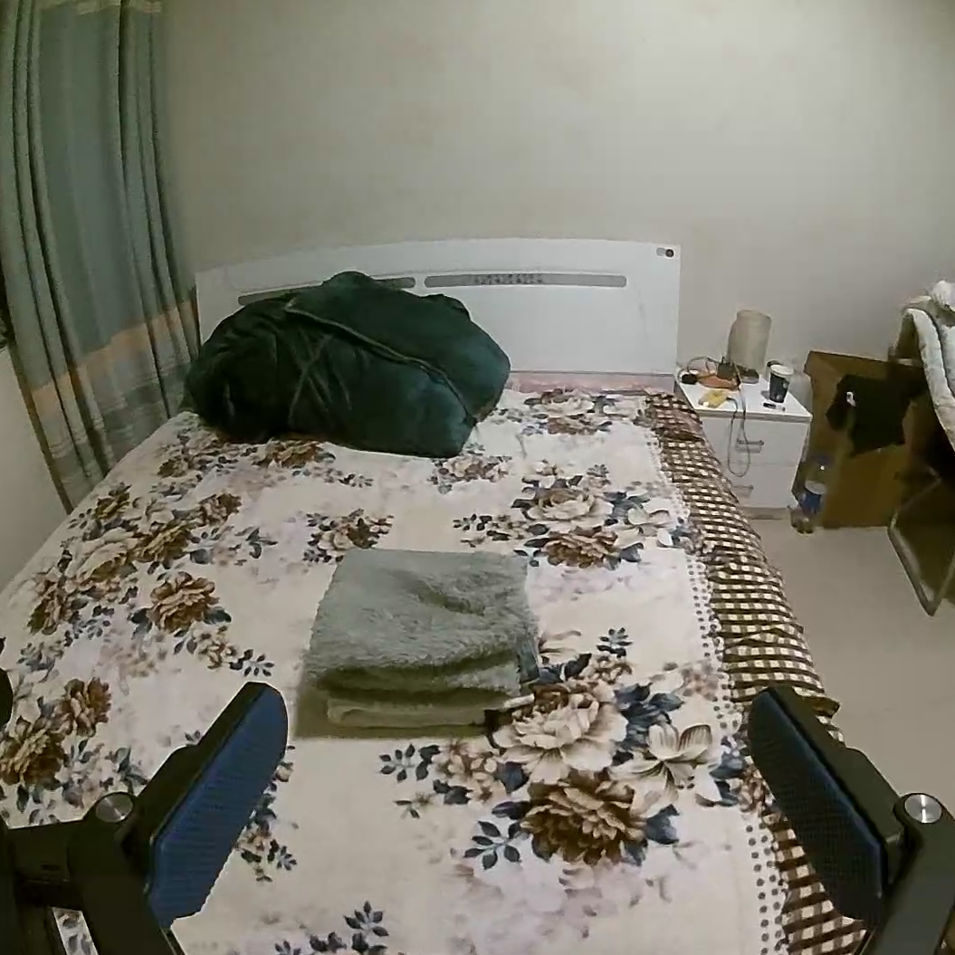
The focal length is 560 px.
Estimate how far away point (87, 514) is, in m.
1.144
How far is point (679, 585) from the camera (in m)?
0.991
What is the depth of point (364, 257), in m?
1.699
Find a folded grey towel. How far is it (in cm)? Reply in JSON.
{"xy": [424, 627], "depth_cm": 74.2}
